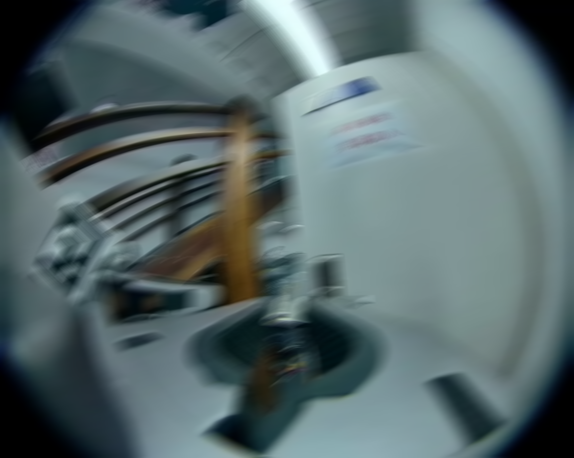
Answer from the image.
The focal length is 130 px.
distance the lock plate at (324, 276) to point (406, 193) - 34 cm
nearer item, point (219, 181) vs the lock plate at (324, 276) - The lock plate at (324, 276)
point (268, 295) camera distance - 102 cm
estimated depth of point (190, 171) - 50 cm
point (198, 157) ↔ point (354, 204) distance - 233 cm
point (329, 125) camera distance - 41 cm
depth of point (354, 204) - 37 cm
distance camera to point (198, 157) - 172 cm
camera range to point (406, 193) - 29 cm
